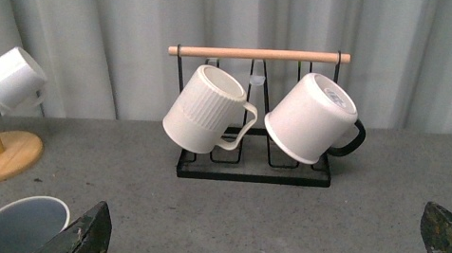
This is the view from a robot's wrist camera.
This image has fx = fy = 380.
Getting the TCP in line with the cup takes 22 cm to the left and 21 cm down.
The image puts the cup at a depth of 38 cm.
